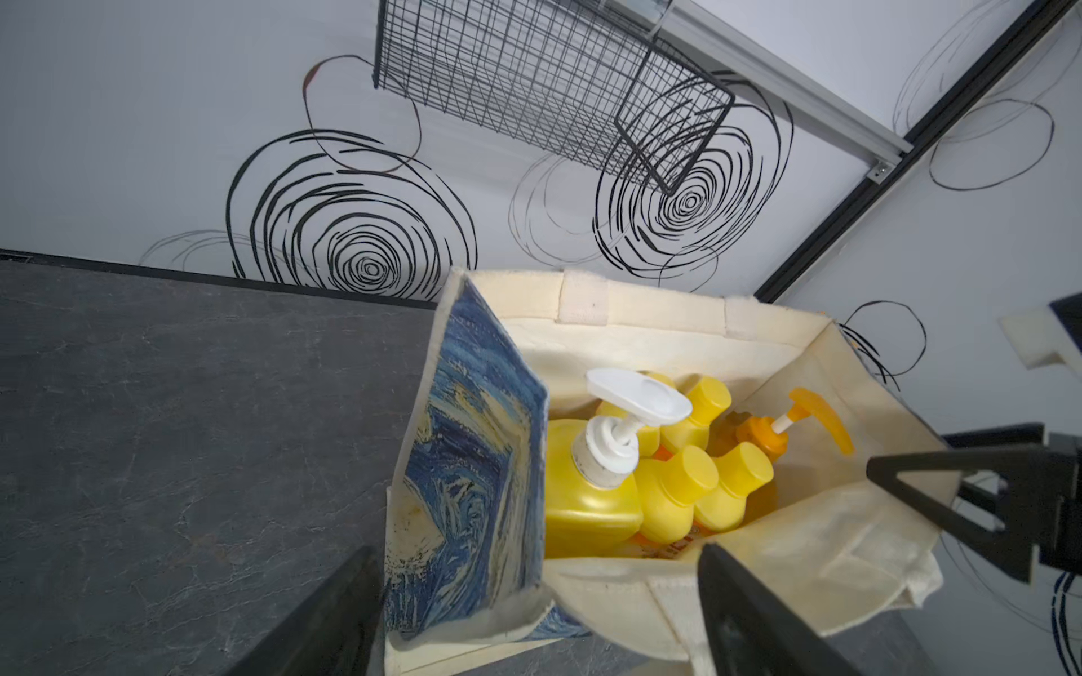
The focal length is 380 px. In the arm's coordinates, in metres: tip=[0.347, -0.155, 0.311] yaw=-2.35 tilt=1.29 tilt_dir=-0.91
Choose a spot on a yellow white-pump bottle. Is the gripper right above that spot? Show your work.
Yellow white-pump bottle: at (585, 497)
Going straight down, the gripper lands: below the image
Offset right in the image ≈ 0.068 m
Offset up in the image ≈ 0.063 m
Image right, in the arm's axes = (cos(yaw), sin(yaw)) = (cos(-2.35), sin(-2.35)) = (-0.703, -0.711)
Image up, in the arm's axes = (-sin(yaw), cos(yaw)) = (0.711, -0.703)
Move = offset right * image right + offset up * image up = 0.068 * (-0.703, -0.711) + 0.063 * (0.711, -0.703) = (-0.003, -0.093) m
New position = tip + move = (0.347, -0.155) + (-0.003, -0.093) = (0.344, -0.248) m
Length of the move = sqrt((-0.003)^2 + (-0.093)^2) = 0.093 m
Lined up (within 0.02 m)? 0.093 >= 0.02, so no
